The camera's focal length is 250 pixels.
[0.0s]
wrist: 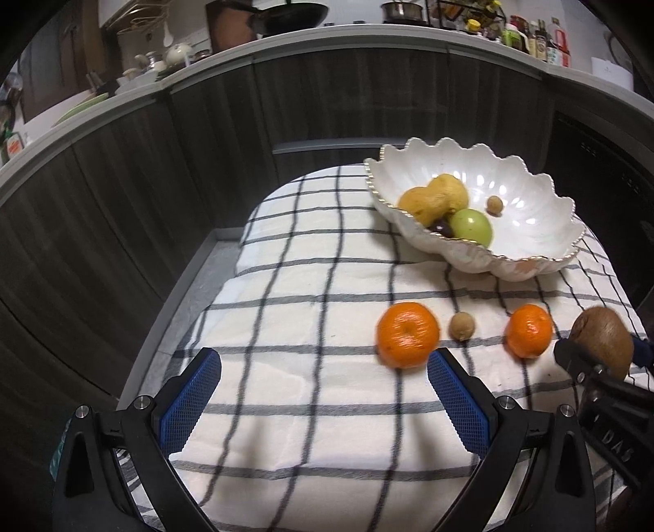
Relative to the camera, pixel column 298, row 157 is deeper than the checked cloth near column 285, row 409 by 631 millimetres.
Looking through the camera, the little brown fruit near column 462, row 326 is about 175 millimetres away.
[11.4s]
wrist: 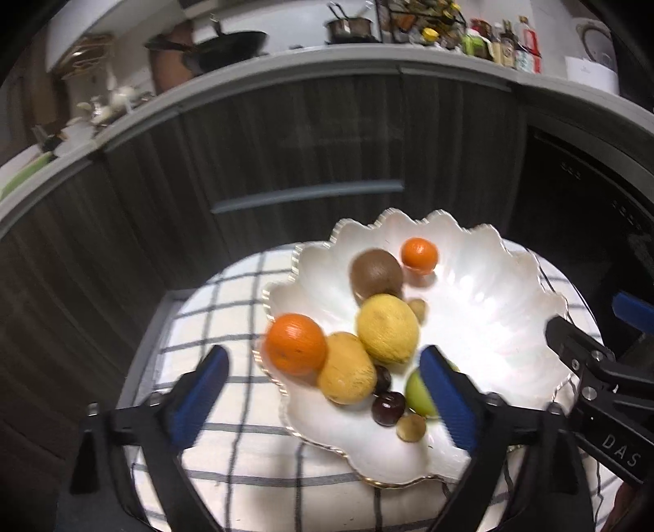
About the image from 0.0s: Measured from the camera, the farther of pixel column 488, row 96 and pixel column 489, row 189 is pixel column 488, row 96.
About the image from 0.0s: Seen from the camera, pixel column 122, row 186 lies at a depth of 558 millimetres.
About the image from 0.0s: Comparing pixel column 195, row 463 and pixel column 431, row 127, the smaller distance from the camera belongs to pixel column 195, row 463.
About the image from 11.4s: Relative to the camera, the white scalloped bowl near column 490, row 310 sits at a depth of 234 millimetres.
